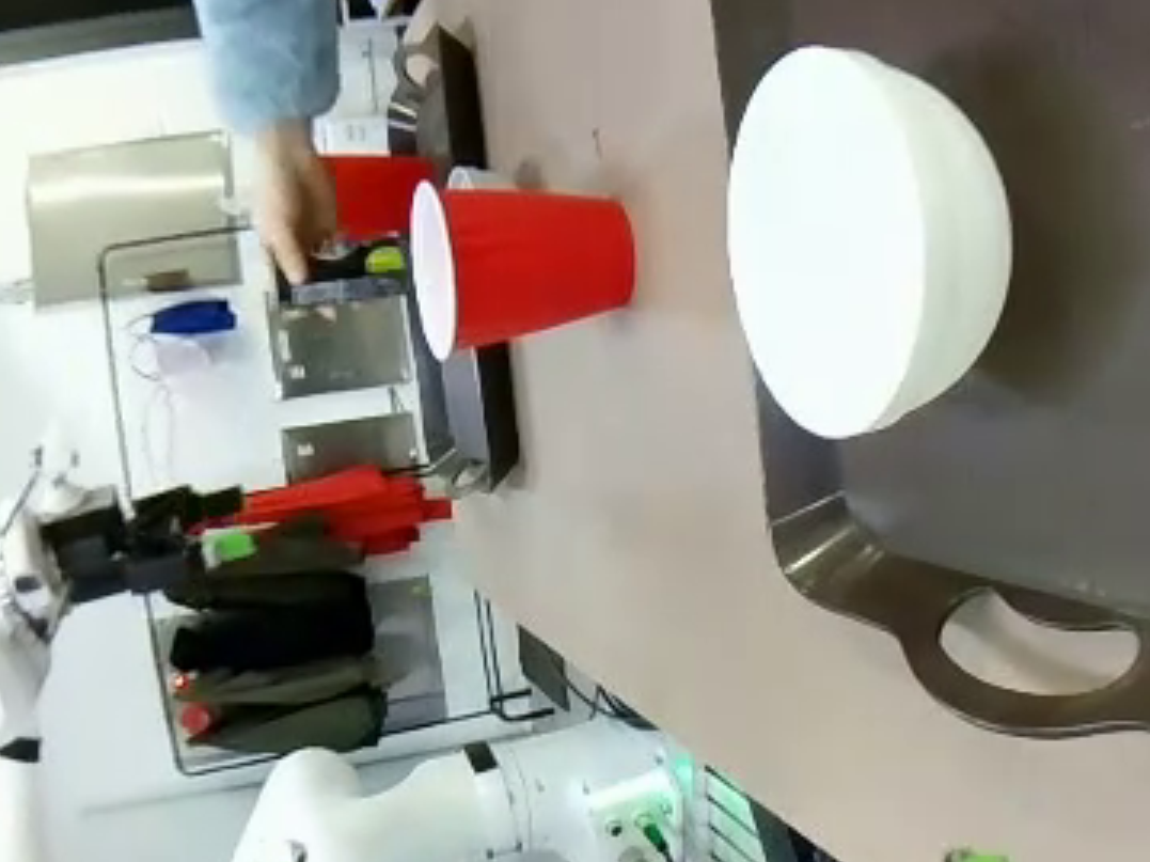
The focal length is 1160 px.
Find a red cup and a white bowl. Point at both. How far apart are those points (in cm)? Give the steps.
Red cup: pixel (510, 264), depth: about 58.3 cm
White bowl: pixel (866, 190), depth: about 29.7 cm
Difference across the image: about 13.1 cm
Depth difference = 58.3 - 29.7 = 28.6 cm
Total distance = sqrt(difference across the image^2 + depth difference^2) = sqrt(13.1^2 + 28.6^2) = 31.5 cm
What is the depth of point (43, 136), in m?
3.71
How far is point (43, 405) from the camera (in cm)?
384.9
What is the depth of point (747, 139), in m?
0.35
